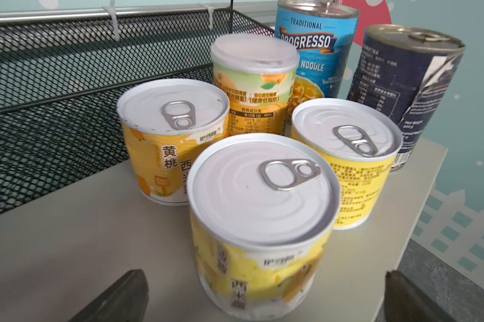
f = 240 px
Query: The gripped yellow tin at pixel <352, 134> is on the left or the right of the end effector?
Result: right
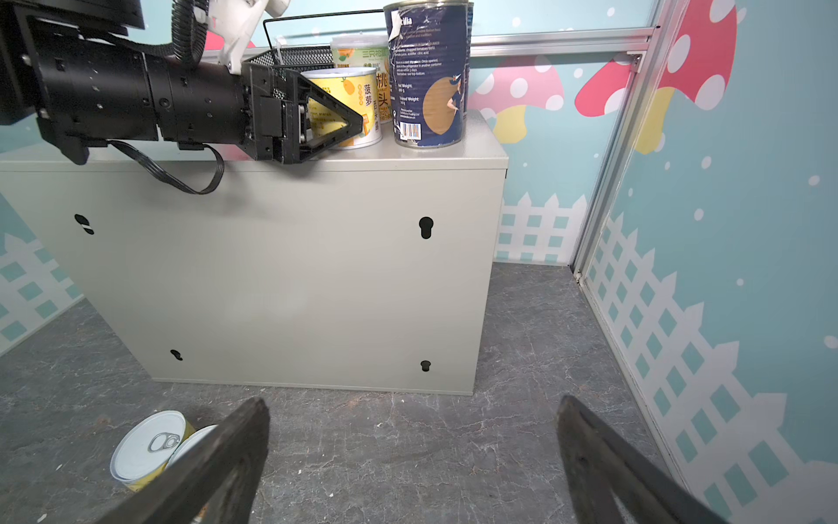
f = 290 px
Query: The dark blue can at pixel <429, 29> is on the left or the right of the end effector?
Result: right
